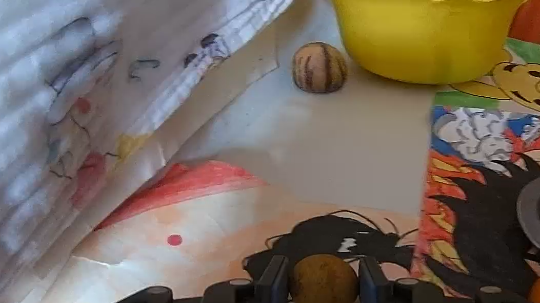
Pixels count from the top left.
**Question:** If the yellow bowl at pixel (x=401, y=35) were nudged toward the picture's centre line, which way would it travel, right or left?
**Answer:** left

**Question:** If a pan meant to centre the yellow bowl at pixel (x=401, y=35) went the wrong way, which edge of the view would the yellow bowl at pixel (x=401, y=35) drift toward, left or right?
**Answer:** right

